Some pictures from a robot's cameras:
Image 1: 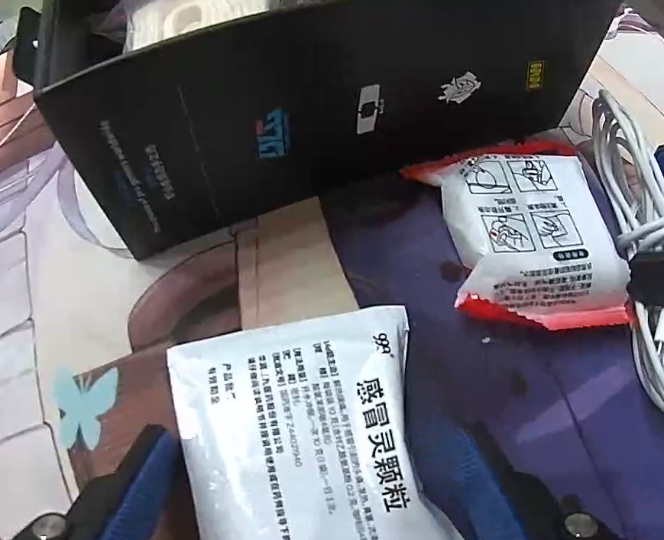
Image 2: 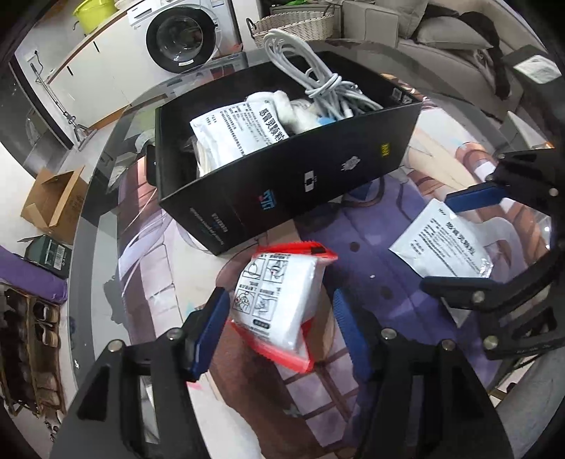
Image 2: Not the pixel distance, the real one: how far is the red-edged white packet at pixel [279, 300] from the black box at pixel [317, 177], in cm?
Close to 7.5 cm.
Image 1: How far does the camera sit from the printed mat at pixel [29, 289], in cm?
13.5 cm or so.
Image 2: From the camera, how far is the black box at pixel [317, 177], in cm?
The depth is 12.9 cm.
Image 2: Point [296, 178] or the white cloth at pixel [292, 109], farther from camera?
the white cloth at pixel [292, 109]
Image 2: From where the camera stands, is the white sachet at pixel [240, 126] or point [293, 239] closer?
The nearer one is the white sachet at pixel [240, 126].
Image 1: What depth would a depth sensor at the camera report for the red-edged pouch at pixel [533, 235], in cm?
Maybe 12.2 cm.
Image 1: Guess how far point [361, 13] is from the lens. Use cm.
9.6 cm from the camera.
